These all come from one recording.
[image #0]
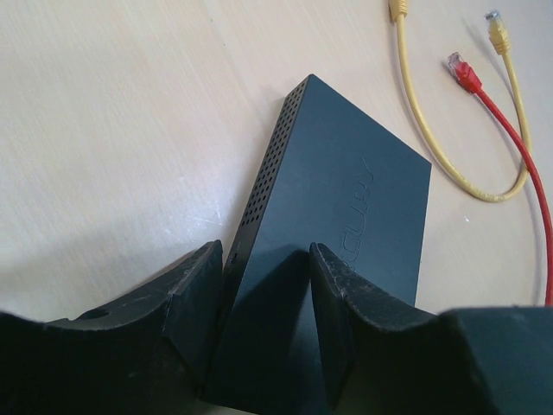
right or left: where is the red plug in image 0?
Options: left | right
right
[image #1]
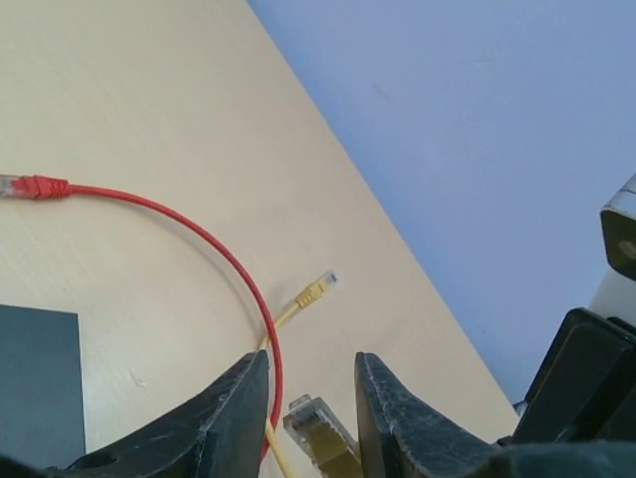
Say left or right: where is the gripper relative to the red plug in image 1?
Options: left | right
right
